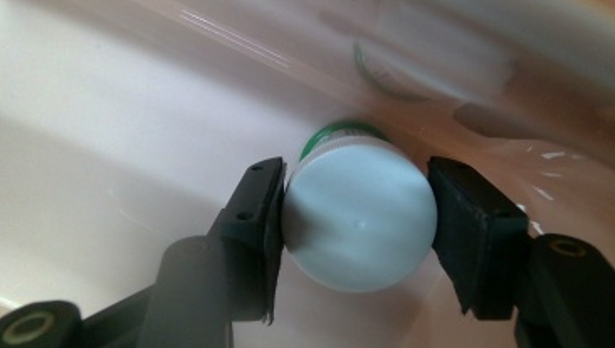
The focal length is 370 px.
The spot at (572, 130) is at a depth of 6 inches.
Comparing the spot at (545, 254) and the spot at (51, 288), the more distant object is the spot at (51, 288).
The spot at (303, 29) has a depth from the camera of 5 inches.
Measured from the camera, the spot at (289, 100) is 6 inches away.
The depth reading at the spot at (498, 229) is 3 inches.
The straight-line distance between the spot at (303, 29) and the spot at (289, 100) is 1 inch.
